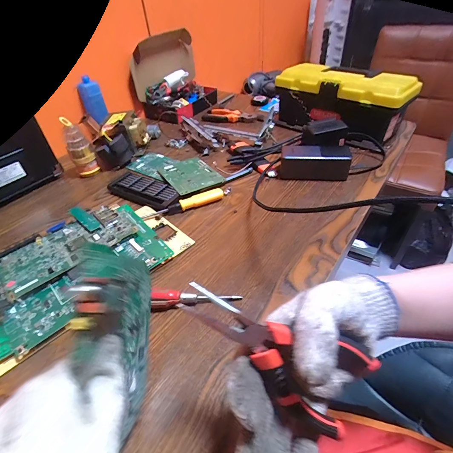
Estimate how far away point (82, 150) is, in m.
0.556
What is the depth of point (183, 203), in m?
0.482
